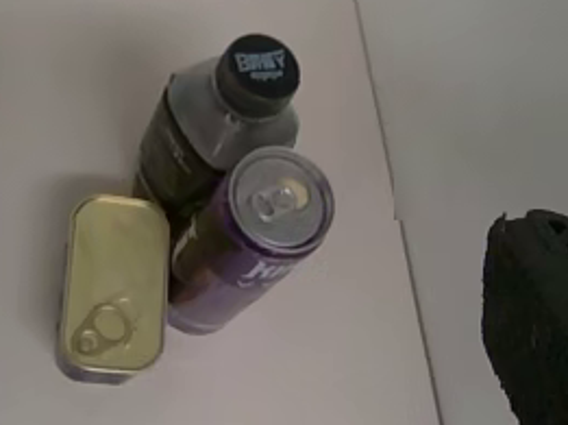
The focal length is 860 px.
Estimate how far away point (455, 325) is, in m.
0.553
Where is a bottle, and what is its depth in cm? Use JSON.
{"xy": [223, 107], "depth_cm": 43.2}
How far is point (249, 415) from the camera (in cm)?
51.8
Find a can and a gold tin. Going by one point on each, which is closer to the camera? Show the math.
Can: pixel (266, 219), depth ≈ 40.3 cm
Gold tin: pixel (116, 251), depth ≈ 48.0 cm
Depths: 40.3 < 48.0
Closer to the camera: can
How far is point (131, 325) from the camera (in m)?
0.467
